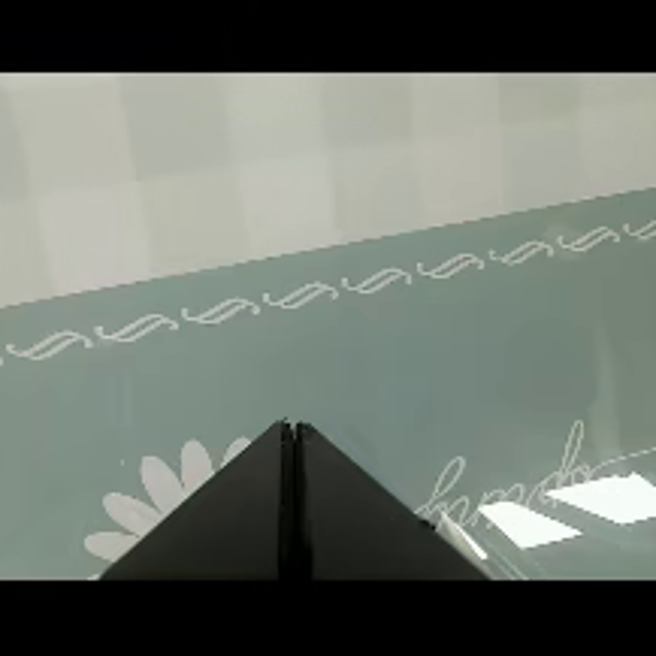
Q: Find the depth of the point at 16,379. Reply in plain English.
A: 29 cm or so.
Q: The point at 161,349 — depth? Reply in plain English.
A: That's 30 cm.
Q: What's the depth of the point at 25,249 in this frame? Reply in plain English.
A: Close to 28 cm.
Q: Looking at this photo, what's the depth of the point at 427,95? Reply in plain English.
A: About 31 cm from the camera.
Q: So which is further, the point at 31,554 or the point at 606,373? Reply in plain English.
A: I think the point at 606,373.
